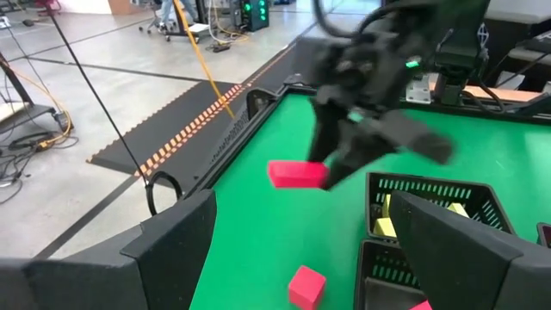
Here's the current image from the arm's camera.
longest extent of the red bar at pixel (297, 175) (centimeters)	6
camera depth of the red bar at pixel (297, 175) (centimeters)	28
